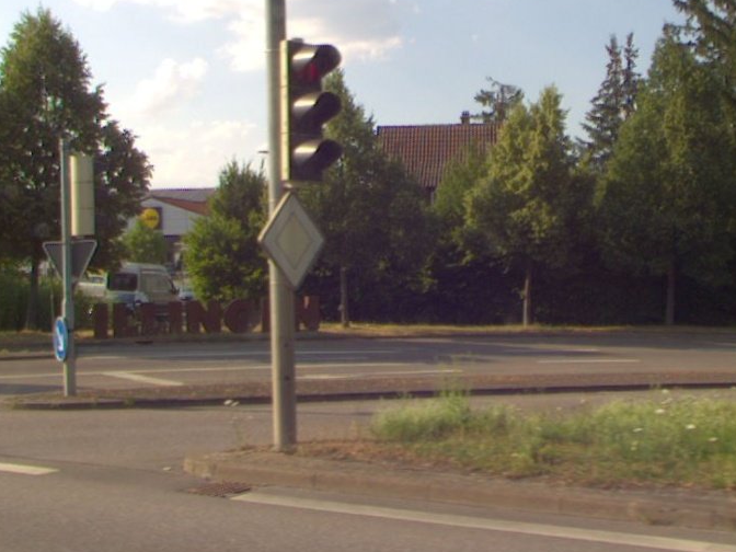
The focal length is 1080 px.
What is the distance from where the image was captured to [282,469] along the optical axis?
8.37 metres

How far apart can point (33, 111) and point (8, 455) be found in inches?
895

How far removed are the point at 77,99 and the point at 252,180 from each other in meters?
12.9

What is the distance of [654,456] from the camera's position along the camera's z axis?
24.8 ft

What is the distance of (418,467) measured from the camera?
802cm

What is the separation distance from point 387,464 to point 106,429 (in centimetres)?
500

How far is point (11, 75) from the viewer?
31800 millimetres

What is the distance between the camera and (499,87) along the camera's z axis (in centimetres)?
6987

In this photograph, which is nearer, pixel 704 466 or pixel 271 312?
pixel 704 466

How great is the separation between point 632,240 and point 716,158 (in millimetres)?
4245

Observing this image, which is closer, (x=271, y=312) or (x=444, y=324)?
(x=271, y=312)

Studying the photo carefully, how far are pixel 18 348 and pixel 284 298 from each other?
8.73m

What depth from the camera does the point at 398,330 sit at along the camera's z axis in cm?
3649

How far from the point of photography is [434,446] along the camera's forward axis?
868 cm

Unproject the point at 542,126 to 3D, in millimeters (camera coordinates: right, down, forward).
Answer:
(6023, -4907, 36696)

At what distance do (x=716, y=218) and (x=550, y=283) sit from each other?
6503 millimetres

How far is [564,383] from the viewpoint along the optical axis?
66.2 feet

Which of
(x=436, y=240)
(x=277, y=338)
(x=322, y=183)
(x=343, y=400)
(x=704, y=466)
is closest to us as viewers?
(x=704, y=466)

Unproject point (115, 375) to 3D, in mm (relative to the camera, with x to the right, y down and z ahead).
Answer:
(-4798, 1826, 20684)

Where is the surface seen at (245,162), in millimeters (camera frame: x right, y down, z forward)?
(-4900, -4414, 43657)

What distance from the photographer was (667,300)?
39552mm

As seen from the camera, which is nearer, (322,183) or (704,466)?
(704,466)

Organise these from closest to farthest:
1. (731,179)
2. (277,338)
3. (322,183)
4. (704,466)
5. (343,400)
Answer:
(704,466) → (322,183) → (343,400) → (277,338) → (731,179)
